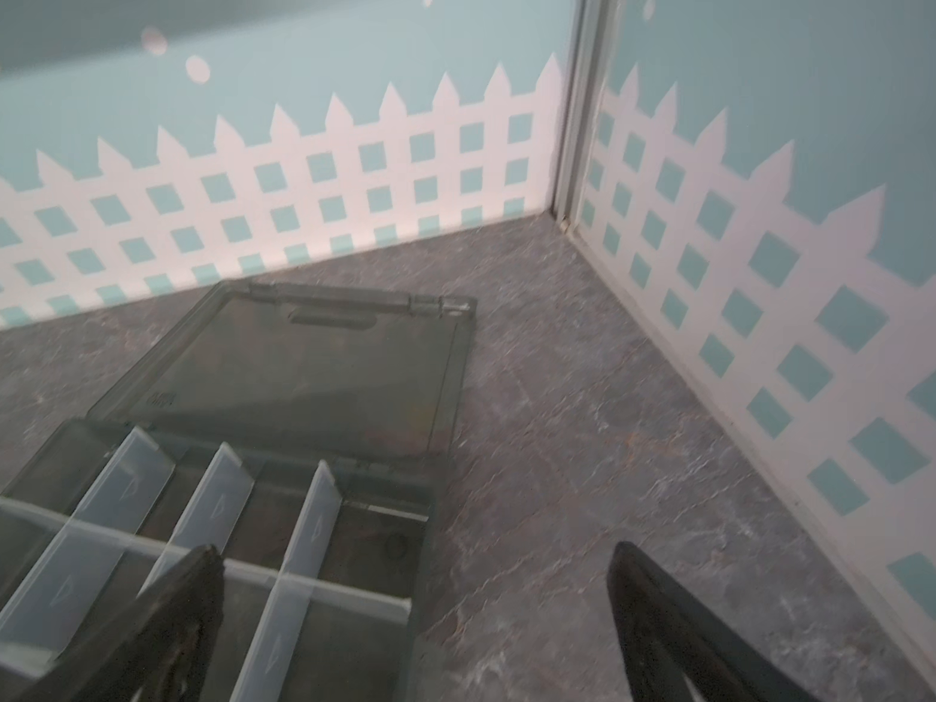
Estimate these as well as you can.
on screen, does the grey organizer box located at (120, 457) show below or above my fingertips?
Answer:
above
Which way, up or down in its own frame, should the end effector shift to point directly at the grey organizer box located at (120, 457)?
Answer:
down
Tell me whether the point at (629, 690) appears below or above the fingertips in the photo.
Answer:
below
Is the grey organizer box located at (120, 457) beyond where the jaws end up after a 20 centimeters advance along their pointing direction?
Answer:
no
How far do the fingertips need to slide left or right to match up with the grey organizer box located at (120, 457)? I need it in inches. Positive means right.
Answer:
-8.2
